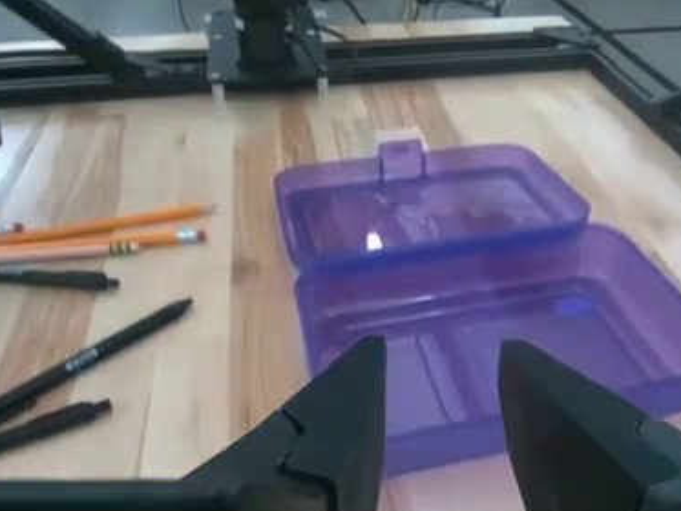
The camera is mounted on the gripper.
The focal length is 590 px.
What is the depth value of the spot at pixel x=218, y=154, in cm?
Roughly 54.0 cm.

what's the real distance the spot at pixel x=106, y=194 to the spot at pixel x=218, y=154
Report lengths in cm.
10.0 cm

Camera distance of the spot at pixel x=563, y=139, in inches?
Somewhere near 21.5 in.

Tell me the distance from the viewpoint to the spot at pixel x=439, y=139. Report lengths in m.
0.551 m.

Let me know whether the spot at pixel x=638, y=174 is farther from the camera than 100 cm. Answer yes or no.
No

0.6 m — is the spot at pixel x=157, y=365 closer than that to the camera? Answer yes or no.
Yes

